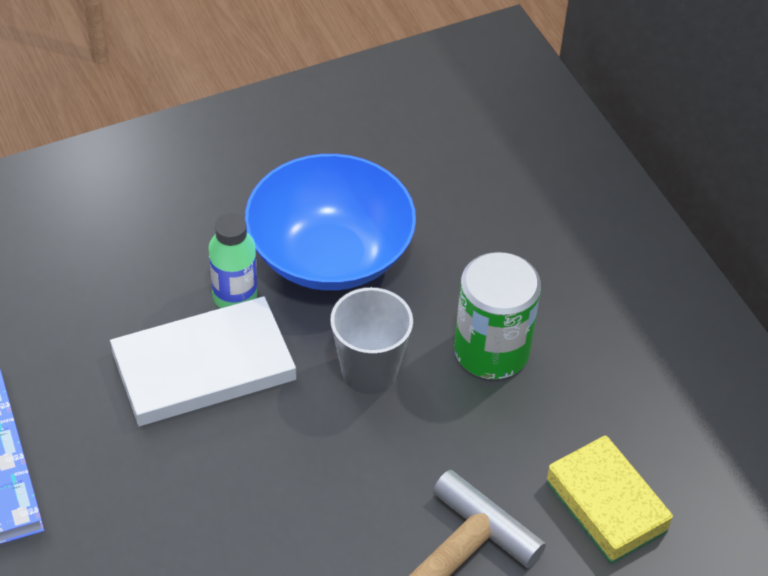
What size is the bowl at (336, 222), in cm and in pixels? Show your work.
True size: about 16.8 cm
Edges: (246, 222), (415, 222)
Size in the image = 415 - 246 = 169 px
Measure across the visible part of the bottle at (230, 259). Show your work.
True size: about 4.3 cm
Edges: (210, 261), (255, 258)
Size in the image = sqrt((255 - 210)^2 + (261 - 258)^2) = 45 px
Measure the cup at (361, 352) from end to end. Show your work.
True size: about 9.9 cm
Edges: (351, 387), (381, 289)
Size in the image = sqrt((381 - 351)^2 + (387 - 289)^2) = 102 px
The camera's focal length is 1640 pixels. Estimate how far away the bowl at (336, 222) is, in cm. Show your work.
Depth = focal length * true size / size in the image = 1640 * 16.8 / 169 = 163.0 cm
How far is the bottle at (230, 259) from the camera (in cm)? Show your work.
Depth = focal length * true size / size in the image = 1640 * 4.3 / 45 = 156.7 cm
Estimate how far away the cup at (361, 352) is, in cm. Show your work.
Depth = focal length * true size / size in the image = 1640 * 9.9 / 102 = 159.2 cm
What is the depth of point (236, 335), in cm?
157.7
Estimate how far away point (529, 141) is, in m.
1.780
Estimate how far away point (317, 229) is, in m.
1.687
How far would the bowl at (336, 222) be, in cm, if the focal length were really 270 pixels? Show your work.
Depth = focal length * true size / size in the image = 270 * 16.8 / 169 = 26.8 cm
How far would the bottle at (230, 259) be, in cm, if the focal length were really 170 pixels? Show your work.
Depth = focal length * true size / size in the image = 170 * 4.3 / 45 = 16.2 cm
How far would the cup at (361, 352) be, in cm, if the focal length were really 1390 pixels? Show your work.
Depth = focal length * true size / size in the image = 1390 * 9.9 / 102 = 134.9 cm
